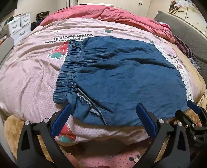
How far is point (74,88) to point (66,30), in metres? 0.371 m.
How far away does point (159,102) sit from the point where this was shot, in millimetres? 159 mm.
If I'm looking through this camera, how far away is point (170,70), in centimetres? 23.9 cm.
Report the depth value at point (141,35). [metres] 0.422 m.
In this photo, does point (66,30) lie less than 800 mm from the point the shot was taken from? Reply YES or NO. YES.
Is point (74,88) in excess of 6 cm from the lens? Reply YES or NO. YES.
